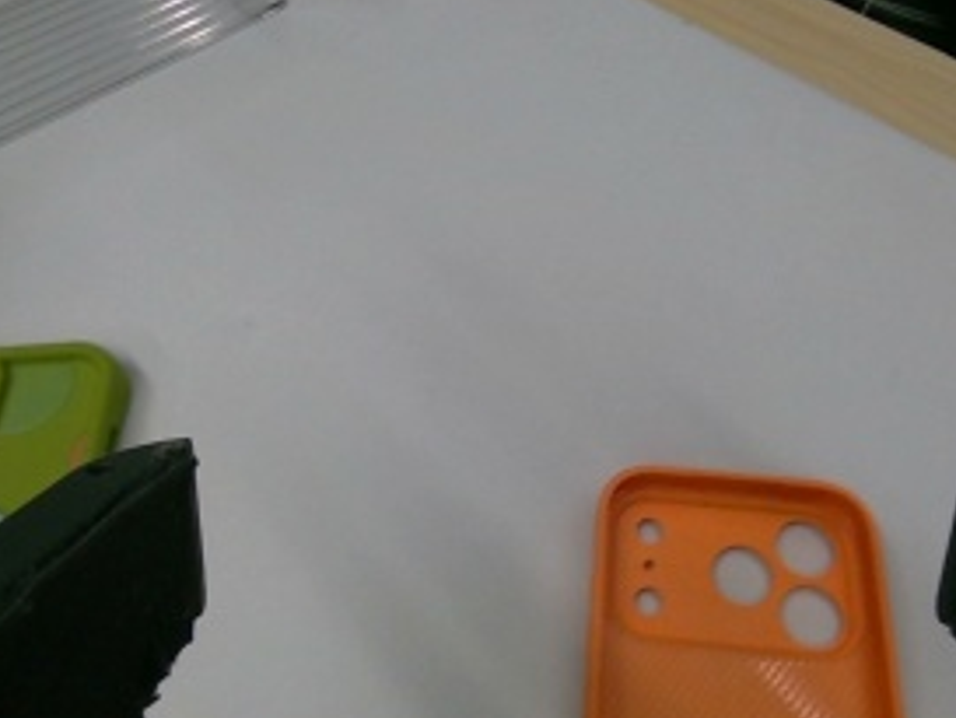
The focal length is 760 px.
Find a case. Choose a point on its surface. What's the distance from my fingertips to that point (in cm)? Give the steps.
Where the fingertips would meet: pixel (553, 450), depth ≈ 11.2 cm
Case: pixel (747, 660), depth ≈ 19.6 cm
Ahead = object depth - fingertip depth = 19.6 - 11.2 = 8.4 cm
Right of the fingertips ≈ 5.7 cm
Down from the fingertips ≈ 5.9 cm
Straight-line distance = √(ahead² + right² + down²) = √(8.4² + 5.7² + 5.9²) = 11.7 cm
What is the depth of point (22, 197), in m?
0.294
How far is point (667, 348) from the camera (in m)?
0.250
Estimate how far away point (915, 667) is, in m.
0.195
